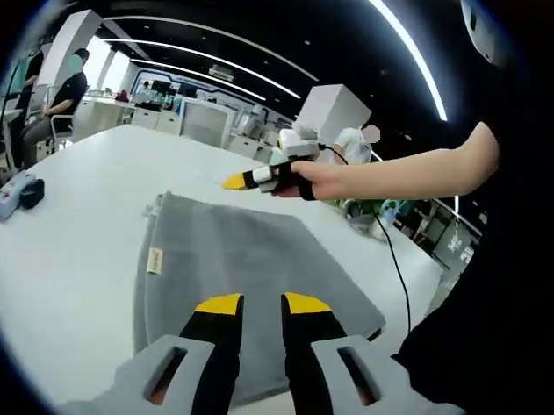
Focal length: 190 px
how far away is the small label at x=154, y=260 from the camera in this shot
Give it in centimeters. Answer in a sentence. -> Seen from the camera, the small label at x=154, y=260 lies at a depth of 18.3 centimeters.
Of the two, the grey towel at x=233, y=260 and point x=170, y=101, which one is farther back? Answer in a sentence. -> Comparing how far the grey towel at x=233, y=260 and point x=170, y=101 are from the camera, the farther is point x=170, y=101.
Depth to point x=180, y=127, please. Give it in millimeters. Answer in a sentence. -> Point x=180, y=127 sits 1165 millimeters from the camera.
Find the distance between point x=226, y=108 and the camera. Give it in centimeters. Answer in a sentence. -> In camera coordinates, point x=226, y=108 has a depth of 101.6 centimeters.
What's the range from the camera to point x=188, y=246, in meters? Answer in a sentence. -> Seen from the camera, point x=188, y=246 lies at a depth of 0.235 meters.
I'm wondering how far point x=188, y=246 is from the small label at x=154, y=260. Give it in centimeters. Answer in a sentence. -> A string stretched from the small label at x=154, y=260 to point x=188, y=246 would measure 5.8 centimeters.
